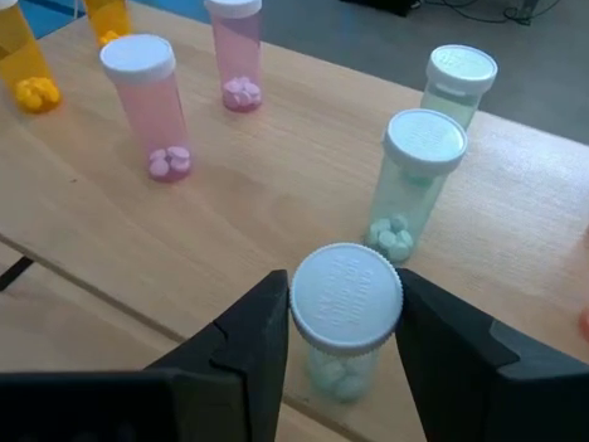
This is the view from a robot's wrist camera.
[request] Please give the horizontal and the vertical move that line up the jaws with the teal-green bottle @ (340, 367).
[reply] Left: 0.0 cm; down: 3.4 cm.
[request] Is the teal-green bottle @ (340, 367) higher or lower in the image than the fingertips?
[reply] Lower.
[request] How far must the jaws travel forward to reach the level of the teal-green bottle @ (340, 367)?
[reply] 0.8 cm.
